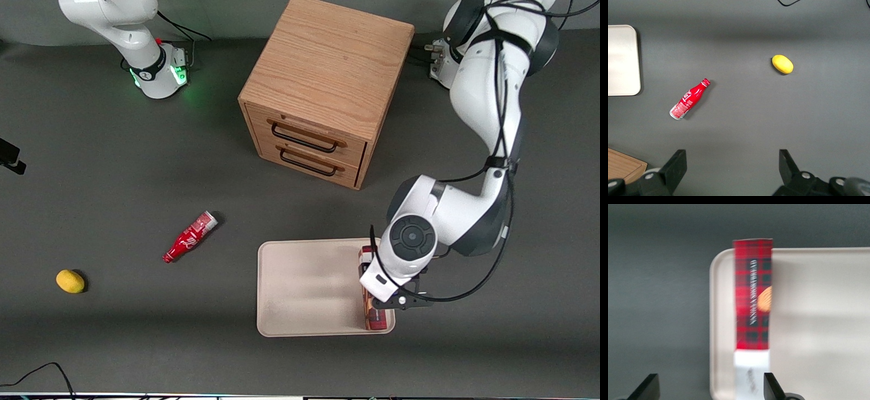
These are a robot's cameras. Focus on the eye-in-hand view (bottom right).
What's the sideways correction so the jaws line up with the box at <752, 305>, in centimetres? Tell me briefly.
4.8 centimeters right, more or less.
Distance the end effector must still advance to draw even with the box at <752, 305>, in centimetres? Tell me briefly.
6.3 centimeters in the pointing direction.
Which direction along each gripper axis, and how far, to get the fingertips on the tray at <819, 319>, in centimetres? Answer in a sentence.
17.2 centimeters right, 2.6 centimeters up and 13.7 centimeters forward to get there.
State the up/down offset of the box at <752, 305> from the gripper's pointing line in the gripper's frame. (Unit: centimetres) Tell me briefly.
5.7 centimeters up.
